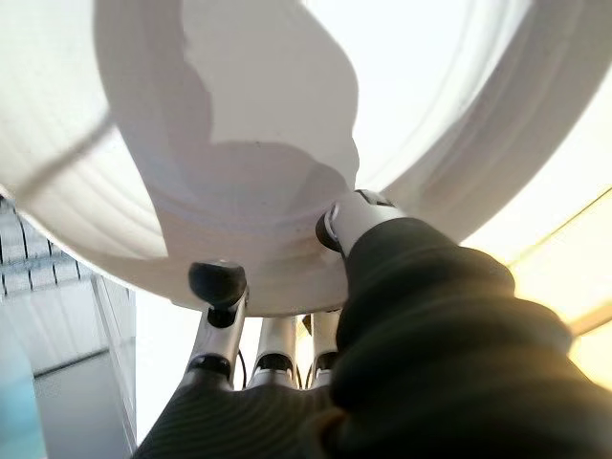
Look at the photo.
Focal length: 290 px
Input: For this image, determine the depth of pixel 145,163.
A: 11.8 cm B: 1.4 cm C: 2.9 cm D: 5.8 cm
Output: A
Input: Give me the depth of pixel 320,179.
A: 12.7 cm B: 21.3 cm
Output: A
Input: Please give distance of pixel 145,163 from pixel 241,156.
A: 3.8 cm B: 2.5 cm C: 9.1 cm D: 5.9 cm
Output: A
Input: Find the distance between pixel 342,186 and pixel 228,197.
A: 2.7 cm B: 5.0 cm
Output: B
Input: Pixel 228,197 is how far from the camera?
A: 7.3 cm B: 4.2 cm C: 12.7 cm D: 22.2 cm
Output: C
